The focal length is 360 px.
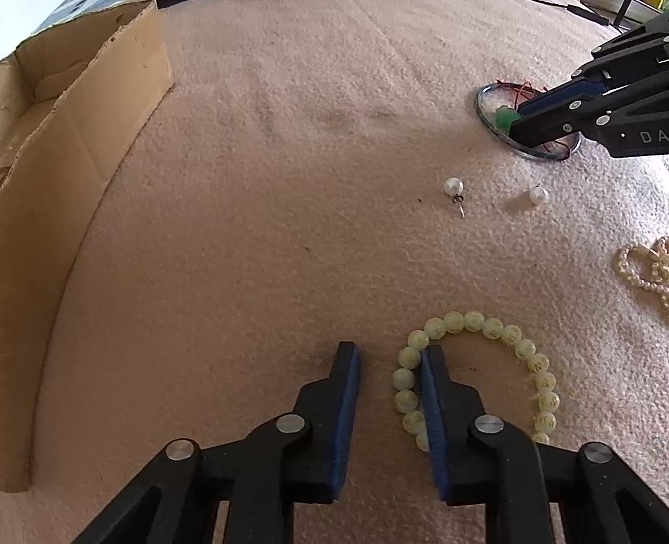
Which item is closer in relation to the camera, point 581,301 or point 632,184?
point 581,301

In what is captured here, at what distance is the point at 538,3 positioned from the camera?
1.042 ft

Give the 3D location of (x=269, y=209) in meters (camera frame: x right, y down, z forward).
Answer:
(-0.028, -0.026, 0.150)

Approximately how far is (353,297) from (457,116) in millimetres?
124

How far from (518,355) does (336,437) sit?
7.9 cm

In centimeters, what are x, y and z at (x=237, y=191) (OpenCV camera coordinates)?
(-4.4, -3.5, 15.5)

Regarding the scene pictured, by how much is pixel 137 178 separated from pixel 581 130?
0.730 ft

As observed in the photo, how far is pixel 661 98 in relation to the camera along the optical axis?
0.285 feet

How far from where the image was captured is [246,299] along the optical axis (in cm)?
13.1

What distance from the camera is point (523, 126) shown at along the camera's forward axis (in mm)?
163

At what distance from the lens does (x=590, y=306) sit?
12.6 cm

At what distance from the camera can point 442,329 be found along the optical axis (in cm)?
12.3

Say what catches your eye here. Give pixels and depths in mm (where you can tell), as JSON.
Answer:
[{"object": "pink blanket", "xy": [298, 156], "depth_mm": 164}, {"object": "open cardboard box", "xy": [62, 185]}, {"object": "bunched pearl strand", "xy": [656, 275]}, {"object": "pale green bead bracelet", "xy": [503, 331]}]

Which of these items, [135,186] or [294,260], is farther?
[135,186]

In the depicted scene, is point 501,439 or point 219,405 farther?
point 219,405

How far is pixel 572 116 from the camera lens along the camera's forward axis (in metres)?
0.135

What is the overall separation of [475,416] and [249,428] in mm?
72

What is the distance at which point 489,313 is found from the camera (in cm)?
12.7
